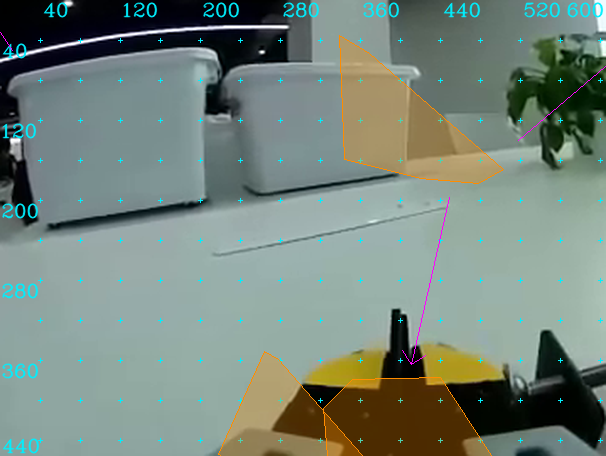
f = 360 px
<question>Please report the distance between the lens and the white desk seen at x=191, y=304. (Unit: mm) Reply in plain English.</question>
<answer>Relative to the camera, the white desk seen at x=191, y=304 sits at a depth of 252 mm.</answer>
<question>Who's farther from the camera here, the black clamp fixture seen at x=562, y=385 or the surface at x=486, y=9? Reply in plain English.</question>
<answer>Of the black clamp fixture seen at x=562, y=385 and the surface at x=486, y=9, the more remote from the camera is the surface at x=486, y=9.</answer>
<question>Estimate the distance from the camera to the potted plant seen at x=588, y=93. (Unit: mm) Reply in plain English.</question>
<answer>The distance between the lens and the potted plant seen at x=588, y=93 is 515 mm.</answer>
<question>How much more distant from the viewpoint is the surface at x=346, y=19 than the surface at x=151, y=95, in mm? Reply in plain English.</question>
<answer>Measured from the camera, the surface at x=346, y=19 sits behind the surface at x=151, y=95 by 2030 mm.</answer>
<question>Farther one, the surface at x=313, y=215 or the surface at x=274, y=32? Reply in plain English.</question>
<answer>Of the surface at x=313, y=215 and the surface at x=274, y=32, the one farther from the camera is the surface at x=274, y=32.</answer>
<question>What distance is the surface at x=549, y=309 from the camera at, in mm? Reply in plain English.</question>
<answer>The photo places the surface at x=549, y=309 at a depth of 163 mm.</answer>
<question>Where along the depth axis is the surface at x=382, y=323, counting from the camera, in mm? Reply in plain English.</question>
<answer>The surface at x=382, y=323 lies at roughly 197 mm from the camera.</answer>
